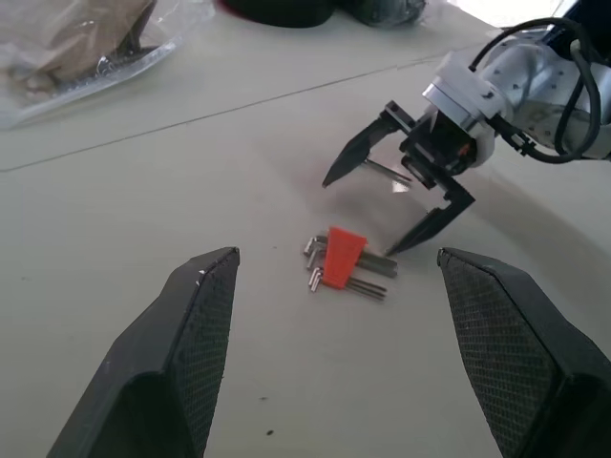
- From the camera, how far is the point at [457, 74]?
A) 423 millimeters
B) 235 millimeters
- B
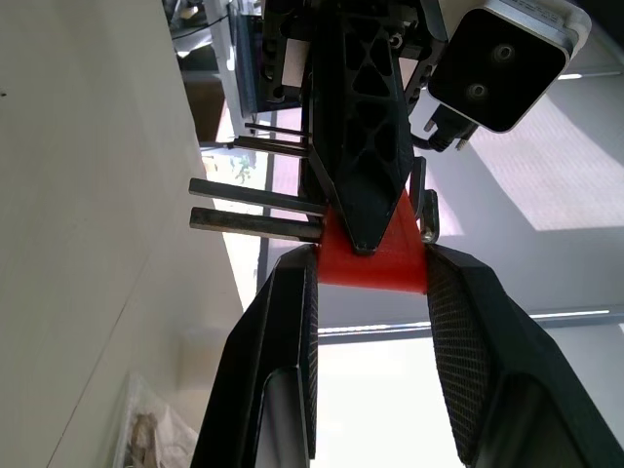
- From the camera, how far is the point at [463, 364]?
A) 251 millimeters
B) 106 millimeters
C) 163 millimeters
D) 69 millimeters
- D
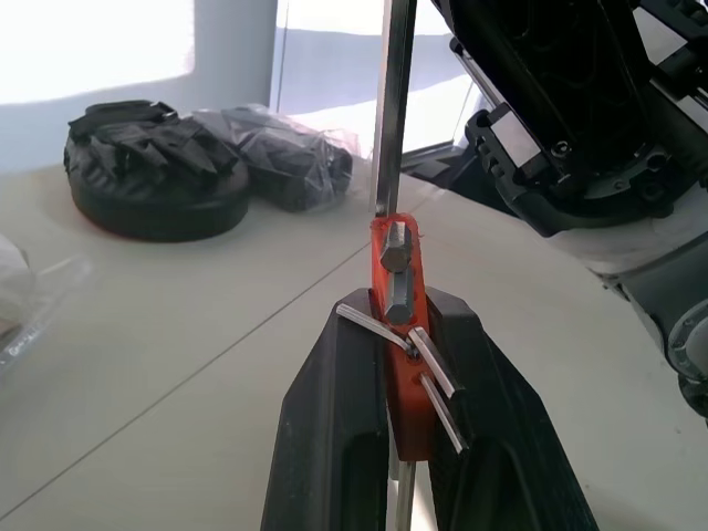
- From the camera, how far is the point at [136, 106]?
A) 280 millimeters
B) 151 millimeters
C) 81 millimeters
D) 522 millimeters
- D
